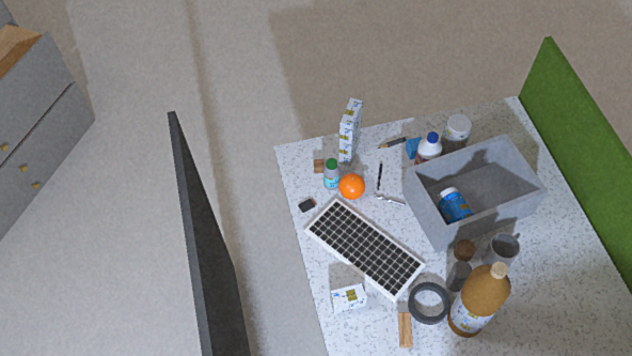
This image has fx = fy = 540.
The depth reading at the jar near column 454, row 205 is 4.5 feet.
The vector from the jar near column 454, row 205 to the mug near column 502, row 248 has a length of 0.5 feet.
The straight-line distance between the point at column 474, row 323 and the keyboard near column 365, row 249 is 1.1 feet.
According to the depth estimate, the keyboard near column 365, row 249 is 4.5 feet from the camera.
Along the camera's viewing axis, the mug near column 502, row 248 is 4.5 feet out.
